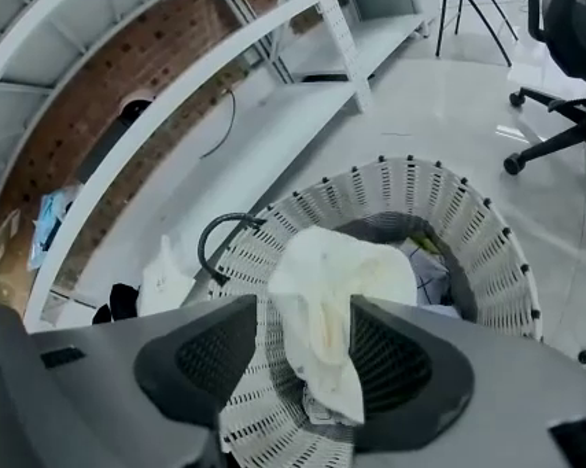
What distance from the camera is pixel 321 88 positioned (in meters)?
0.82

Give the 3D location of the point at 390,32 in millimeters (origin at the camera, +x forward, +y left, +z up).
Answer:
(795, -584, 1164)

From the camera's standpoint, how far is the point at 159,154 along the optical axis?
0.97 metres

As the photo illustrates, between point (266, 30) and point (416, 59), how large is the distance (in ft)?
3.20

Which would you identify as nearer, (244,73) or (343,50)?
(343,50)

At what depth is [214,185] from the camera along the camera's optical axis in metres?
0.86

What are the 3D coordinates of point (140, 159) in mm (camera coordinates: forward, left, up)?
(922, 823, 364)

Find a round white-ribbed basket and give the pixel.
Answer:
(483,232)

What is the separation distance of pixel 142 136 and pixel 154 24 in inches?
31.15

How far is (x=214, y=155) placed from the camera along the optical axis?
0.99m

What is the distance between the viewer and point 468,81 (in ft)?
2.00

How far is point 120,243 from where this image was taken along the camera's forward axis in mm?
1049

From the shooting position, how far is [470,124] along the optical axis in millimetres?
555

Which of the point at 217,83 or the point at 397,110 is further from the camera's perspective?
the point at 217,83

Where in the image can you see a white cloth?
(331, 303)

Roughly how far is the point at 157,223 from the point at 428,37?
2081 mm

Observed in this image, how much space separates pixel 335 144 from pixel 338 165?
13.0cm

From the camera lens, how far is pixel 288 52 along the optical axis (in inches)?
39.07
